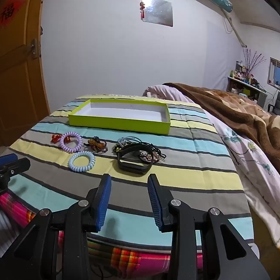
[request] How much farther away does the point at (163, 40) sit than the striped cloth at pixel (194, 170)? (in mm)
[reply] 1005
[request] Which lies at a shorter distance from the camera: the point at (24, 168) or the lime-green shallow box at pixel (118, 125)?
[reply] point at (24, 168)
[request] How much further from the camera does the point at (211, 108) appear to be than the point at (140, 151)? (in mm)
[reply] 406
[request] Which object has the greater depth, the point at (149, 48) or the point at (196, 63)?
[reply] point at (196, 63)
[request] Check: the point at (187, 168) nearer than 500 mm to camera? Write 1 for yes and 0 for no.
[reply] 1
